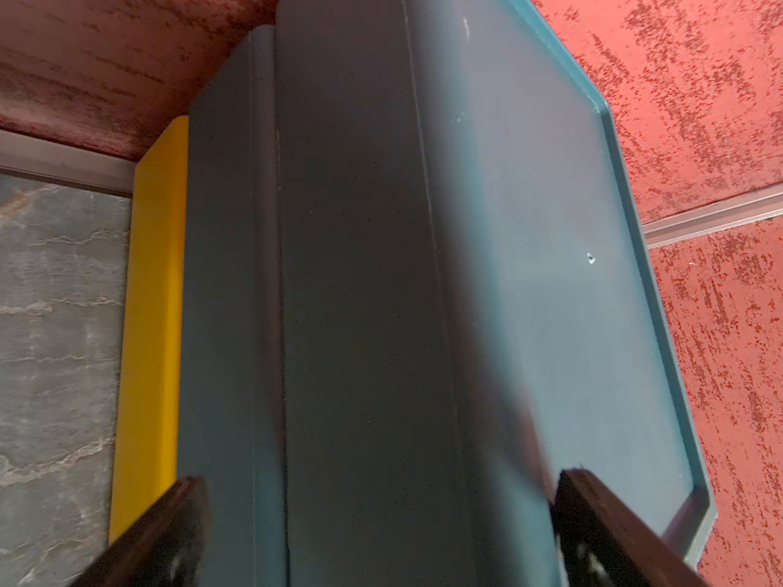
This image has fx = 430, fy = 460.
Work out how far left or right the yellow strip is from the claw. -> 10.5 cm to the left
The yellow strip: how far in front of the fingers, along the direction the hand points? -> 8.0 cm
